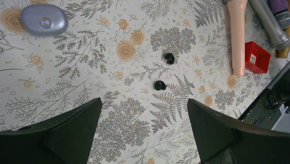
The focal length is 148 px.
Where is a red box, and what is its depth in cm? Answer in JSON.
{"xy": [256, 57], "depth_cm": 47.8}
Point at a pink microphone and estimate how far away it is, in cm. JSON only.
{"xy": [237, 34], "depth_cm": 40.4}
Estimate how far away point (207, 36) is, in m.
0.395
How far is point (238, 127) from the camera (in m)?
0.076
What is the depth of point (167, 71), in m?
0.343
